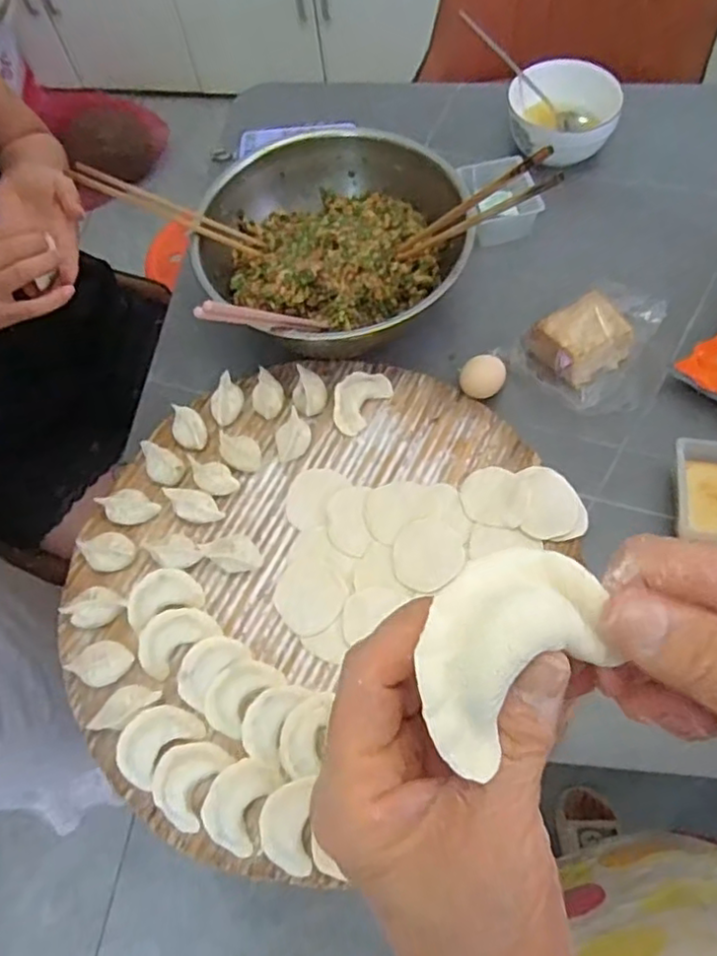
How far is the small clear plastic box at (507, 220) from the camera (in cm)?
71.0
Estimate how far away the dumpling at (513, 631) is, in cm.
17.0
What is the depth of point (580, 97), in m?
0.714
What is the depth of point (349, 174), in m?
0.611
